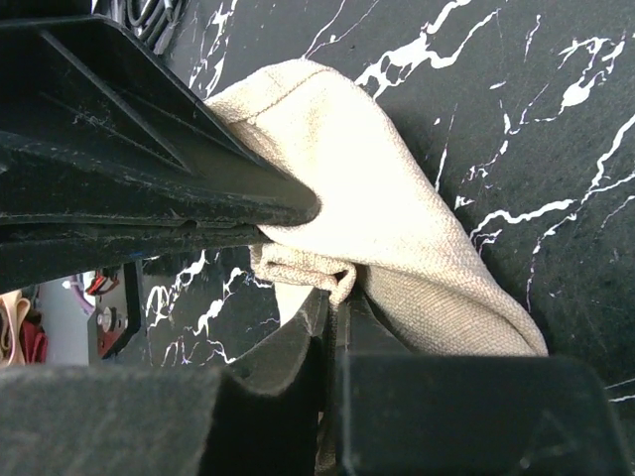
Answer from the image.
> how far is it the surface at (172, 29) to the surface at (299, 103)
256 millimeters
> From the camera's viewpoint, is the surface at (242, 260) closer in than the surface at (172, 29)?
yes
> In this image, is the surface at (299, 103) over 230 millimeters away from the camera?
no
